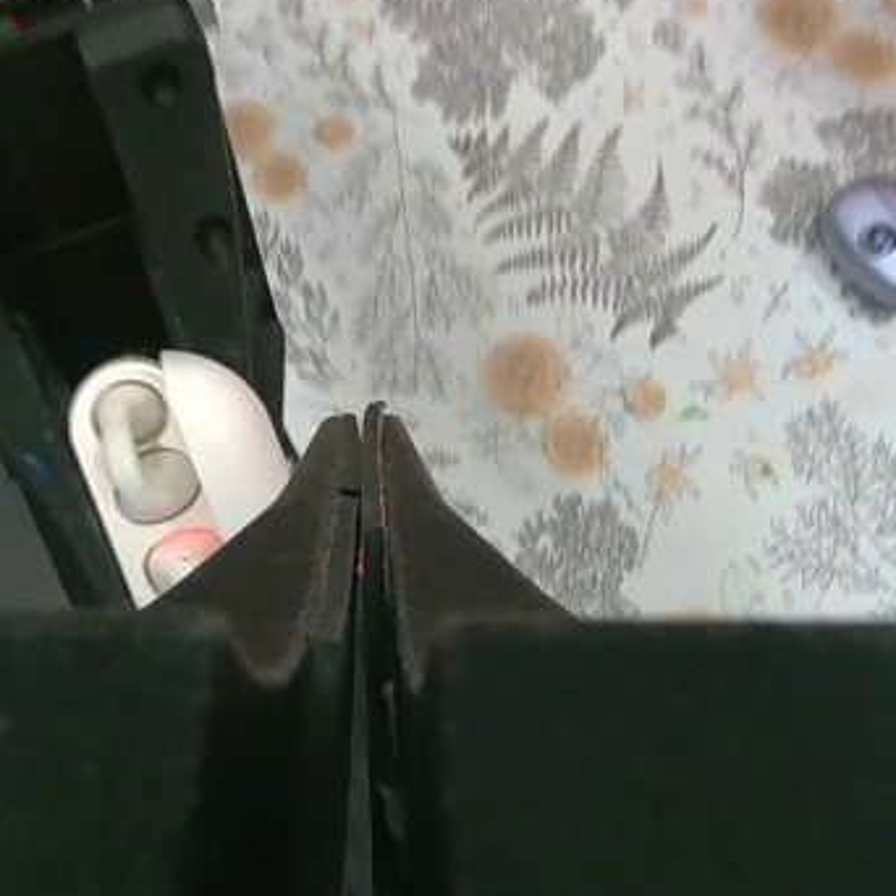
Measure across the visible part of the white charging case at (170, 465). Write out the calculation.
Physical size ≈ 3.8 cm
Opposite edges: (91, 498), (271, 425)
Apparent size = sqrt((271 - 91)^2 + (498 - 425)^2) = 194 px
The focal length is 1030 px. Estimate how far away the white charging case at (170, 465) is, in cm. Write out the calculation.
Distance = focal length * physical size / apparent size = 1030 * 3.8 / 194 = 20.2 cm
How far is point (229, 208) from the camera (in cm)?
20.2
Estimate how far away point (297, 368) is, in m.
0.521
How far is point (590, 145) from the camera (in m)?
0.532
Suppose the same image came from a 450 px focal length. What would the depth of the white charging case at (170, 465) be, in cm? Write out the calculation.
Distance = focal length * physical size / apparent size = 450 * 3.8 / 194 = 8.8 cm
